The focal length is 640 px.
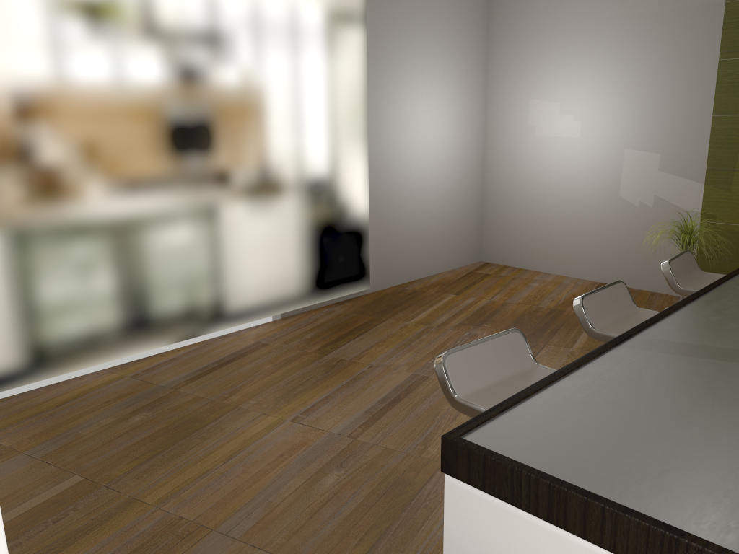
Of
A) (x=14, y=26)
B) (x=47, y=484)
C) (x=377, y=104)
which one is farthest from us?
(x=377, y=104)

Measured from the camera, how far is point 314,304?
5.22 m

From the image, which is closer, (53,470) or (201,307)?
(53,470)

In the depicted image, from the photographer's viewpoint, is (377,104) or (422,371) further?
(377,104)

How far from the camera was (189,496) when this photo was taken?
2.69m

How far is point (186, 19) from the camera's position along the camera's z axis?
4.05 metres

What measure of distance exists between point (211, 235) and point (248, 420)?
5.15 ft

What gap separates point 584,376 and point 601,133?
5147 mm

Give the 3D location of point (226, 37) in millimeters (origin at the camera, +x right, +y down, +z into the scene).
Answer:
(-953, -1597, 4260)

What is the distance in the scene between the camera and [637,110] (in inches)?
214

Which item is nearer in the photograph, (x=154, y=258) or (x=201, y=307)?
(x=154, y=258)

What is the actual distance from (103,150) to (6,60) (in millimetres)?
670

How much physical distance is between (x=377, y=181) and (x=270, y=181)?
115 centimetres

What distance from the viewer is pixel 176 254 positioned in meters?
4.26

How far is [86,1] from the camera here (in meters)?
3.61

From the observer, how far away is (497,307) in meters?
5.22

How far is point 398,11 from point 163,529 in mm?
4449

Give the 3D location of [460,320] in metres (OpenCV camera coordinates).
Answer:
(0.70, 0.33, 4.91)

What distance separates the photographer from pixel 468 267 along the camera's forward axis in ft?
21.6

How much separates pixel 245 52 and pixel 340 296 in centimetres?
208

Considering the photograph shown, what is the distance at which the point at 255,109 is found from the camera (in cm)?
452

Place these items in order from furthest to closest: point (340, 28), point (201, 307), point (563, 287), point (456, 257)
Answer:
point (456, 257) > point (563, 287) > point (340, 28) > point (201, 307)

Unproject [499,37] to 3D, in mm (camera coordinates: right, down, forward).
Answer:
(1259, -2325, 6219)
